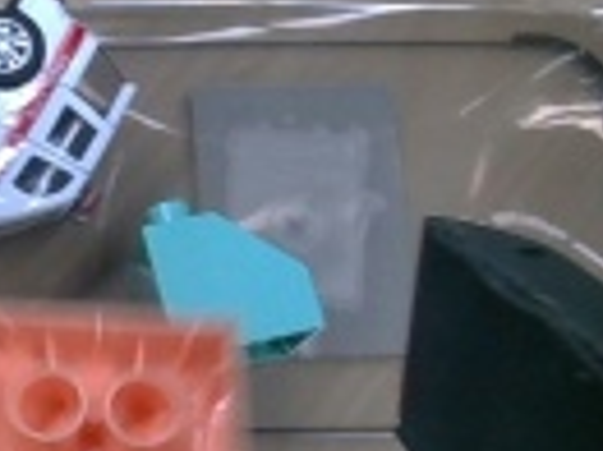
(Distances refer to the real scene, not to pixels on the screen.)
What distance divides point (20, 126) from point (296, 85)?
8.5 cm

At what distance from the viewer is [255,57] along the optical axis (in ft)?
0.87

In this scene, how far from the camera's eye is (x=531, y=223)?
0.27m

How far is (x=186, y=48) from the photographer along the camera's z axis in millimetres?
263

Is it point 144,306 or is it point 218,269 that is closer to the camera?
point 218,269

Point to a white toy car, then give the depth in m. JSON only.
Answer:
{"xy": [16, 126], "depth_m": 0.201}

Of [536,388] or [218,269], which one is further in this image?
[218,269]

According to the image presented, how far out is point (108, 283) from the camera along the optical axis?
239mm

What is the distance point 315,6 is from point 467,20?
0.04m

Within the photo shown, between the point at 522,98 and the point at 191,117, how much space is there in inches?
3.37

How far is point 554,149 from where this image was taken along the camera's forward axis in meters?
0.28

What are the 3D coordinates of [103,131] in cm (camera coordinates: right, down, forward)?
(-4.3, -2.1, 21.5)

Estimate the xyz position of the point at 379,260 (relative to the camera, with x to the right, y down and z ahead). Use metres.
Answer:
(0.017, 0.008, 0.255)

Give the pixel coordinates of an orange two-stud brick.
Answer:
(98, 407)

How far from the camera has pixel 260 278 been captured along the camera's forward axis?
0.21 meters

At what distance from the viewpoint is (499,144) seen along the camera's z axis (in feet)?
0.90

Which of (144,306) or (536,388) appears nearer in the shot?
(536,388)

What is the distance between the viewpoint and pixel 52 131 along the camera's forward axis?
0.677 ft
